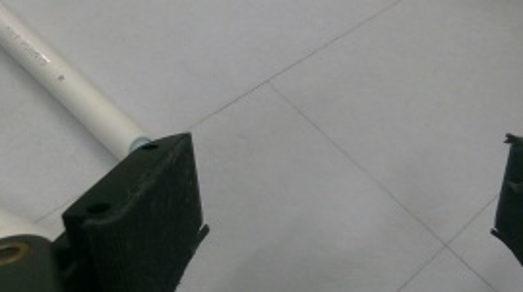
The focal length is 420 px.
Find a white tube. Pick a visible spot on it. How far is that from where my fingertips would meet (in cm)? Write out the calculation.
Where the fingertips would meet: pixel (340, 183), depth ≈ 10.8 cm
White tube: pixel (121, 134), depth ≈ 13.8 cm
Forward = object depth - fingertip depth = 13.8 - 10.8 = 3.0 cm
Right of the fingertips ≈ -7.1 cm
Down from the fingertips ≈ -1.8 cm
Straight-line distance = sqrt(forward^2 + right^2 + down^2) = sqrt(3.0^2 + (-7.1)^2 + (-1.8)^2) = 7.9 cm
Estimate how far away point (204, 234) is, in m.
0.131
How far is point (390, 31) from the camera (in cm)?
18.1
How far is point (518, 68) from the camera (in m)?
0.173
